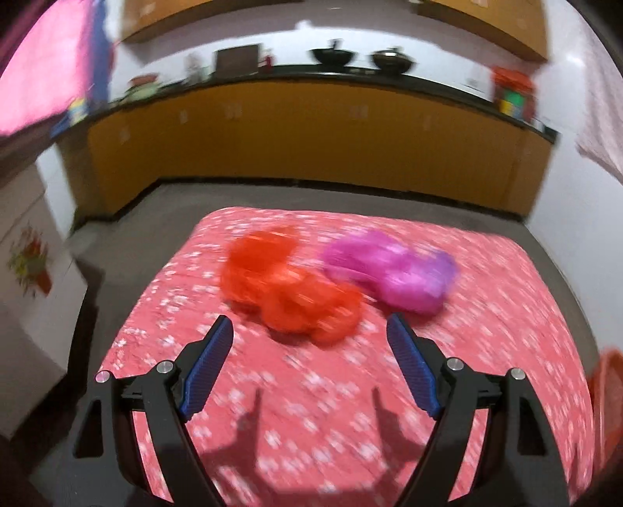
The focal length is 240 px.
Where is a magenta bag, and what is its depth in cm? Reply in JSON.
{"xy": [403, 279], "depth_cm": 19.1}
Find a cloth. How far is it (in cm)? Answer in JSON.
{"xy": [295, 425], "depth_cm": 13.6}
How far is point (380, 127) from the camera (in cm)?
122.3
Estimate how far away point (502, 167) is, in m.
1.17
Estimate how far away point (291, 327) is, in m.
0.18
